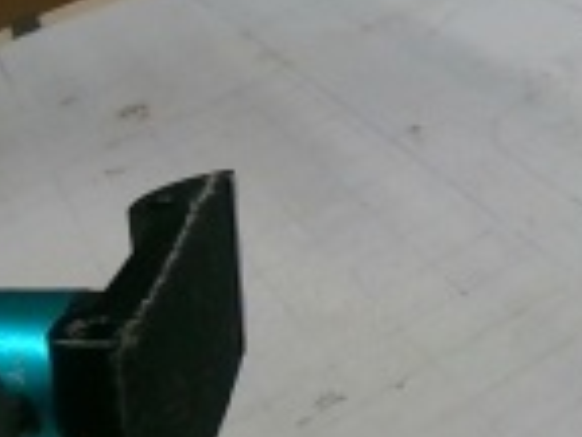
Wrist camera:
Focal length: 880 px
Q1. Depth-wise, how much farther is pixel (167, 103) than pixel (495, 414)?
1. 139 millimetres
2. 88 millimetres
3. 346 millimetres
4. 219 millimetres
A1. 4.

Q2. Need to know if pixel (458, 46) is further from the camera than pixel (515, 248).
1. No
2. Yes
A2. 2.

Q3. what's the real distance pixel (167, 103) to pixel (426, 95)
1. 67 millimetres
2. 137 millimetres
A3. 2.

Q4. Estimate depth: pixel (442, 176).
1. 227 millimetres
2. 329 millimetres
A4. 2.

